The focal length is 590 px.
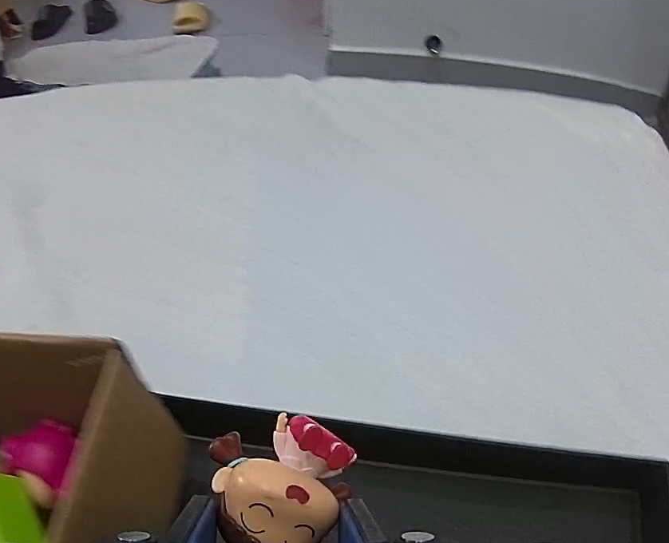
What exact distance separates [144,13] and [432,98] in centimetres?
167.8

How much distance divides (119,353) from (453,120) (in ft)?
1.24

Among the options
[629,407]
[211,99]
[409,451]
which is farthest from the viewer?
[211,99]

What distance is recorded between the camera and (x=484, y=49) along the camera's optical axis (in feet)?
4.69

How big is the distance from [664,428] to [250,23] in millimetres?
1743

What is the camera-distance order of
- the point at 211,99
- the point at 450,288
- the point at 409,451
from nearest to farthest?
the point at 409,451 < the point at 450,288 < the point at 211,99

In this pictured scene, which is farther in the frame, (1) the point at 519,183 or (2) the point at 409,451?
(1) the point at 519,183

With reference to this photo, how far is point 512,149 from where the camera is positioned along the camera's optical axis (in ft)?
1.54

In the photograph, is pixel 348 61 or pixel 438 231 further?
pixel 348 61

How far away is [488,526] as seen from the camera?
0.833 ft

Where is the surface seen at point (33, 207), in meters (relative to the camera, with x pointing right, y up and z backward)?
(-0.240, 0.060, -0.439)

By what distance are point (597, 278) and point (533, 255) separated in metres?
0.05

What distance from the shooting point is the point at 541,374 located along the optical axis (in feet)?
1.05

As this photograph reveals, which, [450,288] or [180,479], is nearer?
[180,479]

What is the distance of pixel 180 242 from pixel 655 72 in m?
1.45

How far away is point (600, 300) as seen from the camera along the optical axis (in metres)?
0.36

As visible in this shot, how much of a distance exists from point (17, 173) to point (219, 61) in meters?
1.20

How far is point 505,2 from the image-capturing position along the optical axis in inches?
52.23

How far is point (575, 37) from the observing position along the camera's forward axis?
134.8 cm

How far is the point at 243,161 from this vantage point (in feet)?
1.52

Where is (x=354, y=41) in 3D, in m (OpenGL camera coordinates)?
(0.059, 0.602, -1.477)

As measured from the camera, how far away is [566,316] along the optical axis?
349mm

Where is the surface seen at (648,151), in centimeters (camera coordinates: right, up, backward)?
(28.2, 11.7, -47.8)
